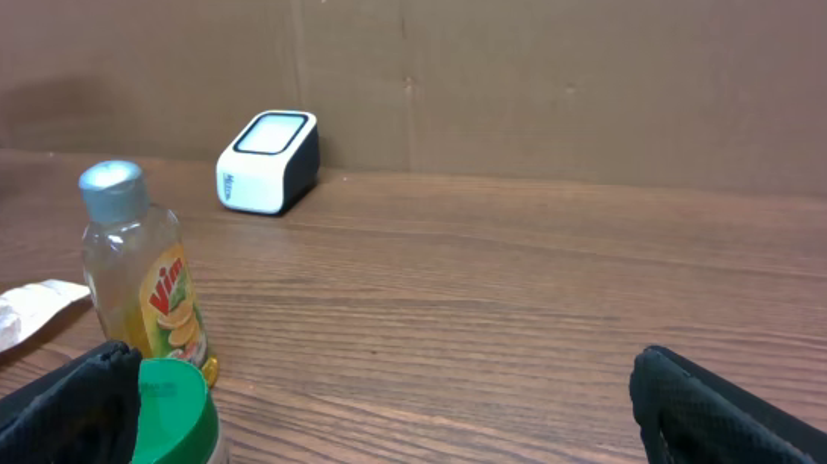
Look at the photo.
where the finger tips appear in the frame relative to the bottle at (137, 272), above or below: Below.
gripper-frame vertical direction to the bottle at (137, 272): Down.
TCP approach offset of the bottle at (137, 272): 157 mm.
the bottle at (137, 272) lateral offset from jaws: Left: 146 mm.
